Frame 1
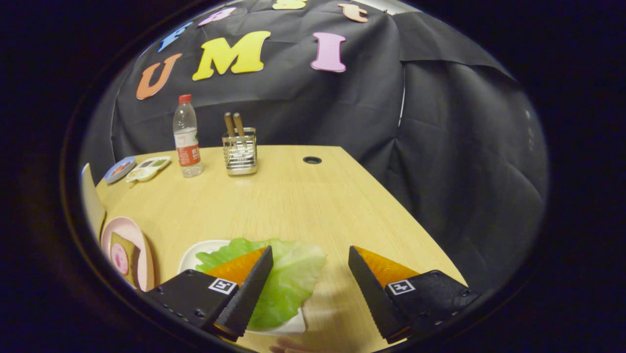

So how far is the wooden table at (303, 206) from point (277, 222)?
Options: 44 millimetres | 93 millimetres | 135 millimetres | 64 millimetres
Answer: 64 millimetres
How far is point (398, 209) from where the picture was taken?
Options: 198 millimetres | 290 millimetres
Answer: 290 millimetres
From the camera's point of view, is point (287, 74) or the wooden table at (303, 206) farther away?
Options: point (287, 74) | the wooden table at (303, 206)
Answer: point (287, 74)
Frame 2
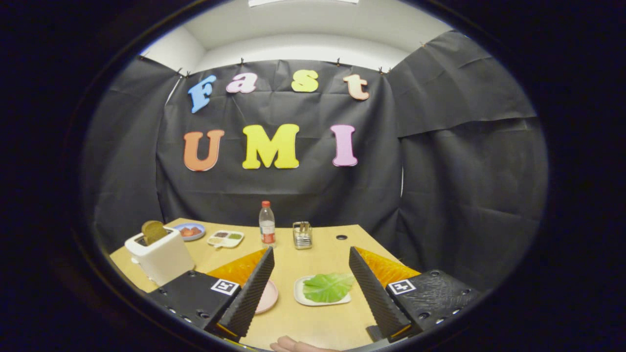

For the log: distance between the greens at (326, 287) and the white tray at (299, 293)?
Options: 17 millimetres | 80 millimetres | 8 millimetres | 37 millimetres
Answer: 80 millimetres
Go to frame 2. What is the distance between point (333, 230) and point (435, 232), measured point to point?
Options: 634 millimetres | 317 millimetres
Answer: 634 millimetres
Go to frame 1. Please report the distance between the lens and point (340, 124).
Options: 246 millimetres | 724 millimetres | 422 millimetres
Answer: 724 millimetres
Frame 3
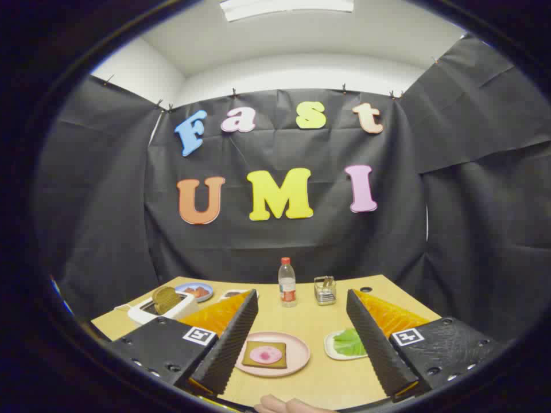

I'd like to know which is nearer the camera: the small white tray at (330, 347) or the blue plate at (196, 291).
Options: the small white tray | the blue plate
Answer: the small white tray
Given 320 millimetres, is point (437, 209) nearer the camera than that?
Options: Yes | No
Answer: No
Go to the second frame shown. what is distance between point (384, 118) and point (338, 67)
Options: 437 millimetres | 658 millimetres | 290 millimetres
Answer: 658 millimetres
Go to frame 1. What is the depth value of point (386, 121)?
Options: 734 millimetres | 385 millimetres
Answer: 734 millimetres
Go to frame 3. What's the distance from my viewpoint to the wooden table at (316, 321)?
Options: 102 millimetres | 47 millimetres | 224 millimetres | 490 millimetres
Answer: 490 millimetres
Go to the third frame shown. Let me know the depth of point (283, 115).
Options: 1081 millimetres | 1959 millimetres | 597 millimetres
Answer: 1081 millimetres
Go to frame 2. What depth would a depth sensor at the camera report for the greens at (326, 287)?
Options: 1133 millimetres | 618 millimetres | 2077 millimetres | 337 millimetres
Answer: 337 millimetres
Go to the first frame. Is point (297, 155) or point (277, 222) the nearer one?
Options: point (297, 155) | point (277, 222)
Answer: point (277, 222)
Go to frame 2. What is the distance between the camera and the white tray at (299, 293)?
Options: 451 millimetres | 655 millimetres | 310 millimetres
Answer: 310 millimetres
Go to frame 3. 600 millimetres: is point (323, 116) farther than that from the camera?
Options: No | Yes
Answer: Yes
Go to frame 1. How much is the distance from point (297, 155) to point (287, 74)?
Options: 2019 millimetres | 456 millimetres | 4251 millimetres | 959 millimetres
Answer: 456 millimetres
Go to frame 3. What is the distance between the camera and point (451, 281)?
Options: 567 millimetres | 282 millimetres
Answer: 567 millimetres
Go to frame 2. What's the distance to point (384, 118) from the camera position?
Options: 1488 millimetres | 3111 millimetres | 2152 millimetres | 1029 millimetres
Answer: 1029 millimetres
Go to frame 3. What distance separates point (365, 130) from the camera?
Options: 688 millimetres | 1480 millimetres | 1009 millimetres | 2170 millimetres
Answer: 1009 millimetres
